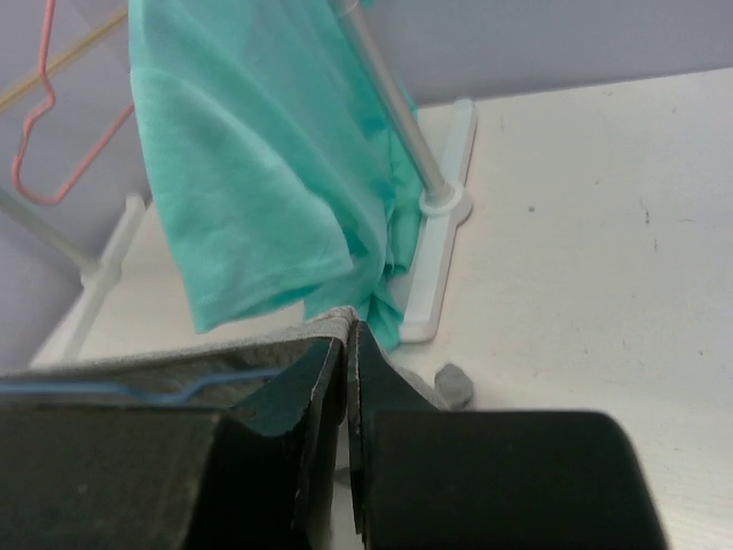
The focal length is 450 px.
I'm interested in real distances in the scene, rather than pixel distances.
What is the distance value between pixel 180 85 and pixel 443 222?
1.089ft

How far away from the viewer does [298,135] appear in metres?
0.30

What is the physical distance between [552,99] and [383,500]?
658 millimetres

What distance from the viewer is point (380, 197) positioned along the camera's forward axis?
0.51 metres

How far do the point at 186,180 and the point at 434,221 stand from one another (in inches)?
12.86

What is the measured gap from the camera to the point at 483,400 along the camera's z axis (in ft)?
1.29

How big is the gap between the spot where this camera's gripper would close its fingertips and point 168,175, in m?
0.14

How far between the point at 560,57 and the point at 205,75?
0.49 m

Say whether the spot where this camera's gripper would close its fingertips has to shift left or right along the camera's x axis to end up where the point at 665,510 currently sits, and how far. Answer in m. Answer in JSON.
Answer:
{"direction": "right", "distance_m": 0.209}

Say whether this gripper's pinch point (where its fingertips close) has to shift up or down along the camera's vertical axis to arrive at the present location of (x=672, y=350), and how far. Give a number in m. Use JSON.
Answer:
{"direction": "down", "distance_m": 0.038}

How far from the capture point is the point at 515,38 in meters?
0.56

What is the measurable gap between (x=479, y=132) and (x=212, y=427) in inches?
24.86

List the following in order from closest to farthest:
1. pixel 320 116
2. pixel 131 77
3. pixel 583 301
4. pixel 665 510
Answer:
pixel 131 77 → pixel 665 510 → pixel 320 116 → pixel 583 301

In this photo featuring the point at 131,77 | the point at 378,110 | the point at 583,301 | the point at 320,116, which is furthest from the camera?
the point at 378,110

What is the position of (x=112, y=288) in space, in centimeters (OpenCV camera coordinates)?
(-42.1, 1.1, 73.7)

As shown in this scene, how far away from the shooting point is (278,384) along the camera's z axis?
0.09m

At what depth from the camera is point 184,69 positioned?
23.3 centimetres

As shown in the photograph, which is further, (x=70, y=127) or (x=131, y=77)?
(x=70, y=127)

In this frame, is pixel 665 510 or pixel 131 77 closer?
pixel 131 77

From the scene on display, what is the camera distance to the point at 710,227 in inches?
15.88

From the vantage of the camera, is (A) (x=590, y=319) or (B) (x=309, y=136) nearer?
(B) (x=309, y=136)

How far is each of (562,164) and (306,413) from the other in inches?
20.67

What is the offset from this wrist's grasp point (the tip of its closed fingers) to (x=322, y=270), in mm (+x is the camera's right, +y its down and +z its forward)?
(-25, -24, 170)

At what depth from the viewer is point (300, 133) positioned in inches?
11.96

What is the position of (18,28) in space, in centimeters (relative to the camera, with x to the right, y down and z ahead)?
(-53.8, -39.2, 68.8)

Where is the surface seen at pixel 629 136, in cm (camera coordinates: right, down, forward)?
(29.6, -16.3, 50.0)

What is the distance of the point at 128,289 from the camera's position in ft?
2.35
